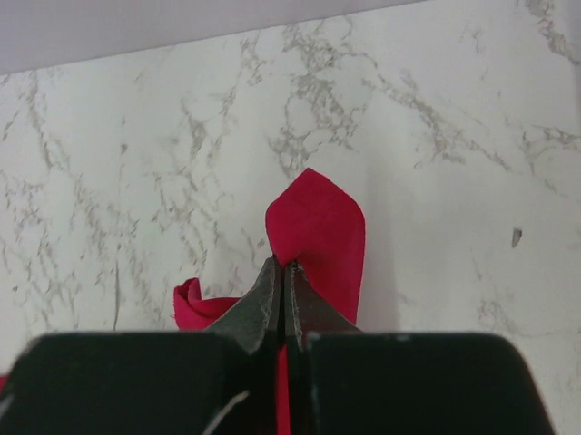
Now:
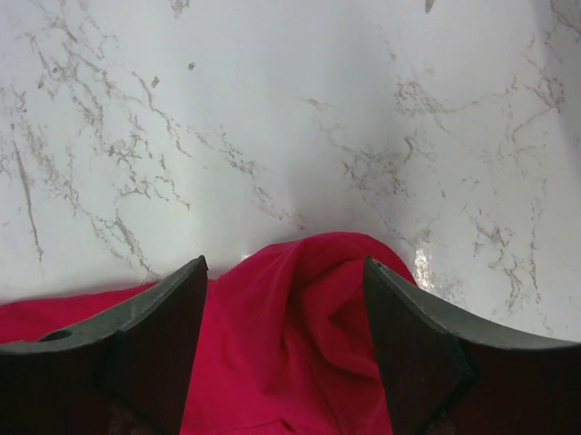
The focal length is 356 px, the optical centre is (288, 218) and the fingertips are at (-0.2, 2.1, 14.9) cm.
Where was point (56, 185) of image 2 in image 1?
[146, 309]
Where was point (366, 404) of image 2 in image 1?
out of view
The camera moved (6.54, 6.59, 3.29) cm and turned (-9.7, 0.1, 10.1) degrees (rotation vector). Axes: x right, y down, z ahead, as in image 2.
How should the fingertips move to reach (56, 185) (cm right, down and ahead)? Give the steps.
In image 1: (146, 309)
Lens distortion: small
Corrected for the turn = (146, 309) rotated by (9.7, -0.1, -10.1) degrees = (162, 270)
Shift in x = 162 - 56 = 106 px
Pixels from centre = 162 - 288 = -126 px
Depth = (focal length * move right - pixels from centre * move ahead) / shift = (356 * 6.54 - (-126) * 3.29) / 106 = (2328.24 - (-414.54)) / 106 = 2742.78 / 106 = 25.9 cm
Right of the camera: about -17.1 cm
Down from the camera: about -2.4 cm
Offset = (right, down, depth) - fingertips = (-17.1, -2.4, 25.9) - (-0.2, 2.1, 14.9) = (-16.9, -4.5, 11.0) cm
Is that point where the fingertips would close? no
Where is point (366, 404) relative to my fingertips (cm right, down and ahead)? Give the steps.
In image 1: out of view, so can't triangulate
Depth by eye: about 14.1 cm
Right of the camera = (x - centre x) * depth / focal length = (366 - 288) * 14.1 / 356 = 3.1 cm
Down from the camera = (y - centre y) * depth / focal length = (404 - 218) * 14.1 / 356 = 7.4 cm
Offset = (right, down, depth) - fingertips = (3.1, 7.4, 14.1) - (-0.2, 2.1, 14.9) = (3.3, 5.3, -0.8) cm
Is that point where the fingertips would close? no
